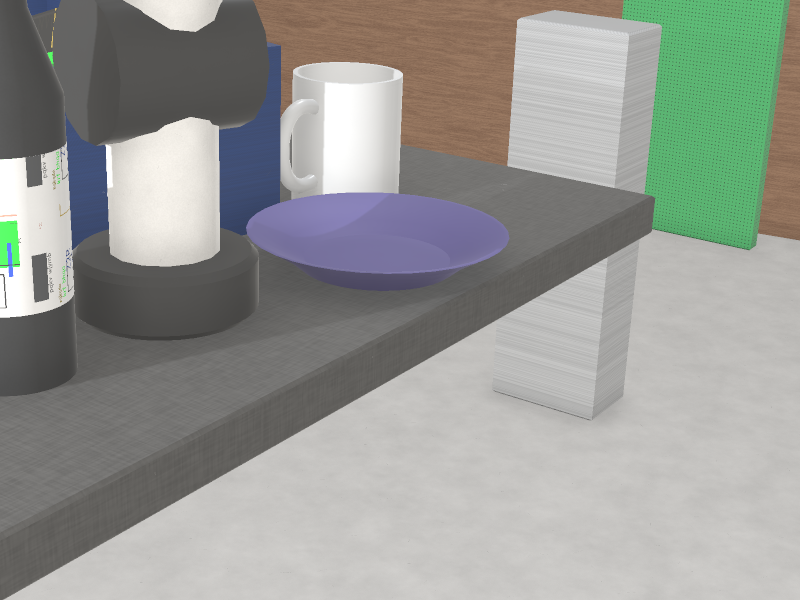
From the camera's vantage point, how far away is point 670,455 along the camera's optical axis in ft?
7.244

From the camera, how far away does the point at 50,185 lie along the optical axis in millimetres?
620

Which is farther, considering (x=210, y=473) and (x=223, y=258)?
(x=223, y=258)

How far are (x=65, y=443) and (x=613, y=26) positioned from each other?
1.684 metres

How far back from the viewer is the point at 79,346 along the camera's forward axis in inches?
27.56

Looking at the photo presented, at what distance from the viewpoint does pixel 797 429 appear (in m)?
2.317

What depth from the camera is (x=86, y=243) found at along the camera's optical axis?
0.745 metres

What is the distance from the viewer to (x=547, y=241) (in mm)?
892

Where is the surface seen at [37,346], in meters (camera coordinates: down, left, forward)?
(0.022, 0.170, 0.639)

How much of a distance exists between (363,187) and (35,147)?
340 millimetres

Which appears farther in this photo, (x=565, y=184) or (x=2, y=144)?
(x=565, y=184)

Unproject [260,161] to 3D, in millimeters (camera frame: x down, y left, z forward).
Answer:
(-89, 89, 872)

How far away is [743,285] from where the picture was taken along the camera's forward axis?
2.990 metres

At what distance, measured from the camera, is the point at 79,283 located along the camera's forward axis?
2.349 ft

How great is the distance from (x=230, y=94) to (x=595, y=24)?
1539 millimetres

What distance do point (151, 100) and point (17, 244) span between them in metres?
0.103

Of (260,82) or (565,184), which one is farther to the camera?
(565,184)

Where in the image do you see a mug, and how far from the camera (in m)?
[342, 129], 0.902 m
